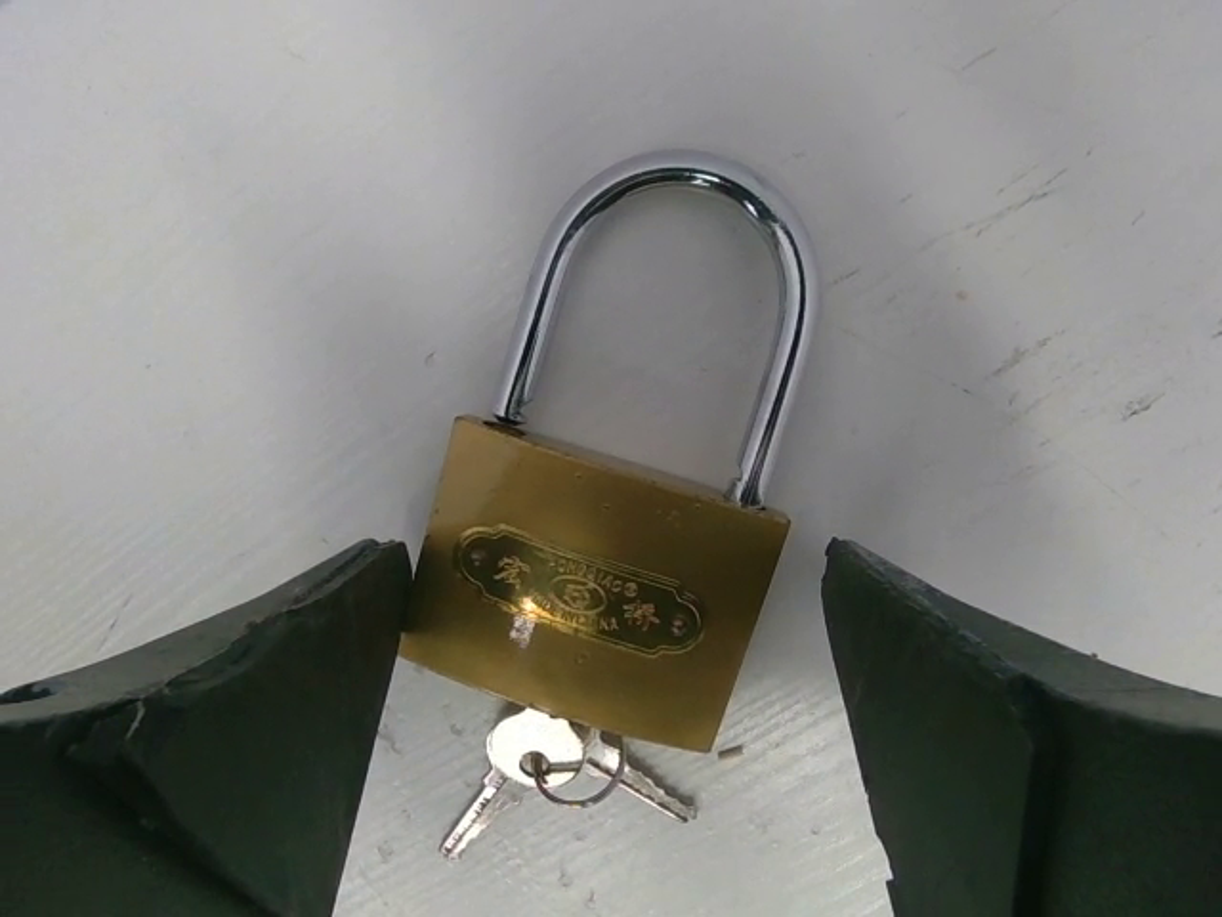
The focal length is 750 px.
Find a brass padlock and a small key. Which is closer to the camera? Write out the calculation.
Brass padlock: at (592, 587), depth ≈ 14.0 cm
Small key: at (600, 755), depth ≈ 16.3 cm
Compare the depths: 14.0 < 16.3
Answer: brass padlock
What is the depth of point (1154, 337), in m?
0.14
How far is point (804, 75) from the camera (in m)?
0.14
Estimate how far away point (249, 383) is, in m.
0.16
